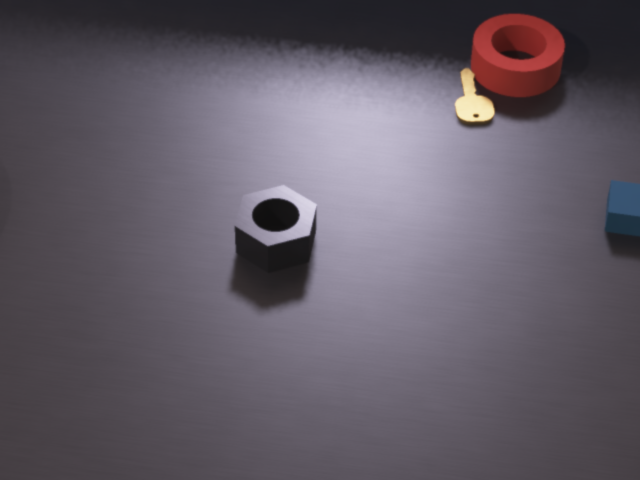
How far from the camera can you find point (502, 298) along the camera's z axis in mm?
787

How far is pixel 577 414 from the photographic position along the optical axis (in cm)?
73.6

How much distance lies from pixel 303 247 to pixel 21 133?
18.6 cm

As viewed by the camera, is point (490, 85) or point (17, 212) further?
point (490, 85)

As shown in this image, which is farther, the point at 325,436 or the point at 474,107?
the point at 474,107

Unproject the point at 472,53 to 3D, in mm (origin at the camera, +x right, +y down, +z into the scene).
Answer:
(88, -108, 904)

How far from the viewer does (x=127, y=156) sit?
85.6 centimetres

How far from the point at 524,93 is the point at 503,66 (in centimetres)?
2.2

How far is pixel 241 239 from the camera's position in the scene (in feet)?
2.607

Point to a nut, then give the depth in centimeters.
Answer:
[275, 213], 81.4 centimeters

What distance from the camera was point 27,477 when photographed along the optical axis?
70.8 centimetres

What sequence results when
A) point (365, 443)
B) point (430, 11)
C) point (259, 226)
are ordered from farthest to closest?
point (430, 11), point (259, 226), point (365, 443)

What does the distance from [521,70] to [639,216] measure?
12.2cm

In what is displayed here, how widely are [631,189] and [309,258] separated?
174 mm

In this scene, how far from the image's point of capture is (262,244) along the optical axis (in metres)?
0.784

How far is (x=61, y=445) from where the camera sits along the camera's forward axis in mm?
720

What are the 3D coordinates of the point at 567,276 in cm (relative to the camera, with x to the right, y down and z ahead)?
(12.6, 1.9, 79.8)

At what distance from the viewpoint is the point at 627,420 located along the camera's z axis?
73.4cm
